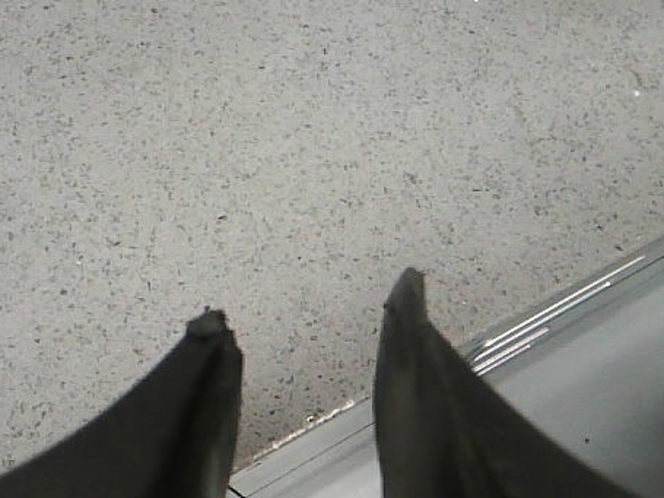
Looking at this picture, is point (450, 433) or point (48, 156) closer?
point (450, 433)

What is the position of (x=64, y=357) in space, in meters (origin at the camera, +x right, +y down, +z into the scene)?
(-0.109, 0.044, 0.295)

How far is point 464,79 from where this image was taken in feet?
1.159

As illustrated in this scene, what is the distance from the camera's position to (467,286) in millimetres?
314

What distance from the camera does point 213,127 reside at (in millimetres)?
337

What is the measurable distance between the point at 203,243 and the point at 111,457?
9.61 inches

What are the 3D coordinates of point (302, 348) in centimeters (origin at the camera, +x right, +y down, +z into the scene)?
(-1.2, 4.1, 30.2)

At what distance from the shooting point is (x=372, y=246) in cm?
31.9

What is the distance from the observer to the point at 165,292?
30.7 centimetres

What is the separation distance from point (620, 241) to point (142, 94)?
0.234 m

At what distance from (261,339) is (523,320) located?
0.112 m

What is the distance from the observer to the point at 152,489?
70mm

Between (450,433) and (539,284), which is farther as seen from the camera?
(539,284)

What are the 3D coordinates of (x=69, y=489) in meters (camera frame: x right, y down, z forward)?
(-0.025, 0.022, 0.069)

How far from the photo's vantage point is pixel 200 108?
13.41 inches

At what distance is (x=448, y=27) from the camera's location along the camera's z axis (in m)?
0.364

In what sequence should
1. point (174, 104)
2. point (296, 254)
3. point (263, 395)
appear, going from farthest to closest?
point (174, 104)
point (296, 254)
point (263, 395)

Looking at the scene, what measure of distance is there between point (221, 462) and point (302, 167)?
0.235 meters

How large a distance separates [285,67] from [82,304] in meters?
0.148

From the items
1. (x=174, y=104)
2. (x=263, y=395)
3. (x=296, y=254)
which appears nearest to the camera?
(x=263, y=395)

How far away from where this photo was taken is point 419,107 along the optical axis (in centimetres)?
34.6

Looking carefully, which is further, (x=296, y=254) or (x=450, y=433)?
(x=296, y=254)

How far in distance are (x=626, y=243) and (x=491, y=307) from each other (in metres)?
0.071
